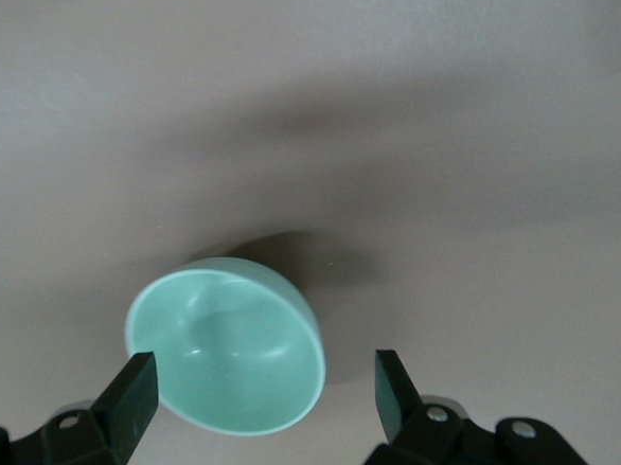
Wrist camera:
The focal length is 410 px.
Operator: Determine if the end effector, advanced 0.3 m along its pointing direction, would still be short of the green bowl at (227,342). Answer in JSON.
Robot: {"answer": false}
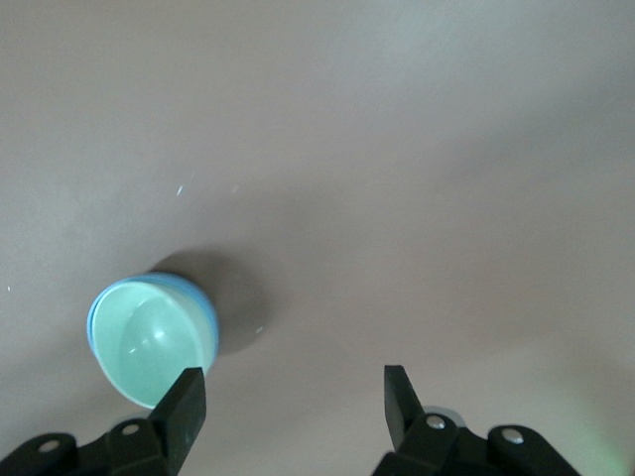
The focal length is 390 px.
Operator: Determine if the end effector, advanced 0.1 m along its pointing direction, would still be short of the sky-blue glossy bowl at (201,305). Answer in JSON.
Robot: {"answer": true}
